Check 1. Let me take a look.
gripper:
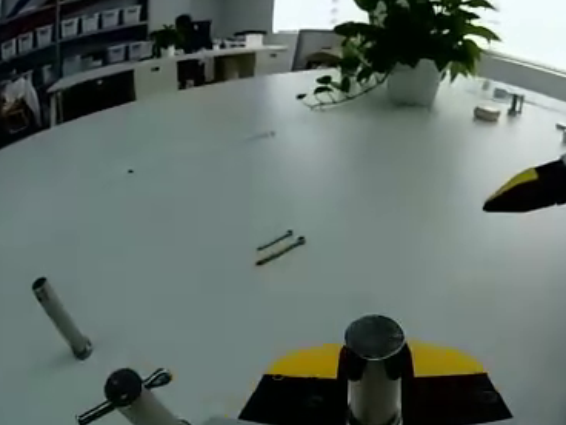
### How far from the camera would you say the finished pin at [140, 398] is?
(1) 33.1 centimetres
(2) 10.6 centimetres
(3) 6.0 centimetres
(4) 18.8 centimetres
2

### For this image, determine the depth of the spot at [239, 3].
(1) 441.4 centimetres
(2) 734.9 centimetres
1

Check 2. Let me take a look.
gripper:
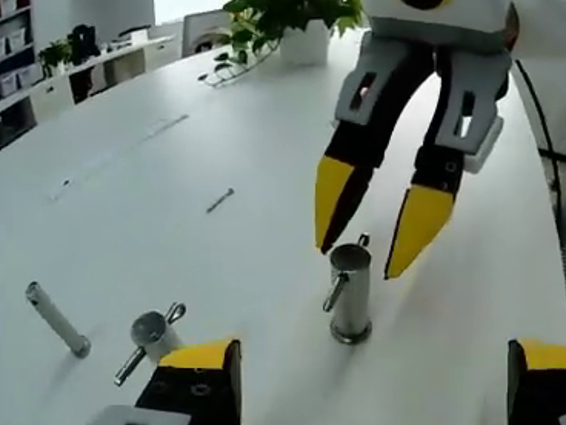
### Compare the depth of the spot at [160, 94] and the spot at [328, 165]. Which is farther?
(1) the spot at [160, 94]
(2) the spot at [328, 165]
1

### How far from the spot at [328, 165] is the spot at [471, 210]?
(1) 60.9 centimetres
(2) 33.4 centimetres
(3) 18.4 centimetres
3

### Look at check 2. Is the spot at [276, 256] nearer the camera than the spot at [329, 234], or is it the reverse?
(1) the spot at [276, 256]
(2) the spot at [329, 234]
2

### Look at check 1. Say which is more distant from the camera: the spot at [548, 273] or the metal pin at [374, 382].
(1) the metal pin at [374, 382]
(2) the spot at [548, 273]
2

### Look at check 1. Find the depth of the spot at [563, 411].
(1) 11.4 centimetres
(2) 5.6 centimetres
1

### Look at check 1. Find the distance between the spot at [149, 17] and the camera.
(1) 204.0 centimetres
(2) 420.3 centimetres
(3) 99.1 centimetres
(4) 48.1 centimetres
2

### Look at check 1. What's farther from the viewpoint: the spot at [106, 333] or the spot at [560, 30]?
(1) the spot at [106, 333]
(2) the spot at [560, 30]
2

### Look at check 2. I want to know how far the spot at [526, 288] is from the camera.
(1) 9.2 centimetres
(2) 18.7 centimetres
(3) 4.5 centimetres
2

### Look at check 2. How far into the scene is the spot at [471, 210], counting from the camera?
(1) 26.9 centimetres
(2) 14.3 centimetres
1

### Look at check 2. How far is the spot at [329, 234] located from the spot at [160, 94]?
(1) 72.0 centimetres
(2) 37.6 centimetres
1

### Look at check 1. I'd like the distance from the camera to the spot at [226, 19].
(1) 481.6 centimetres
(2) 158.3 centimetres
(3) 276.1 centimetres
1

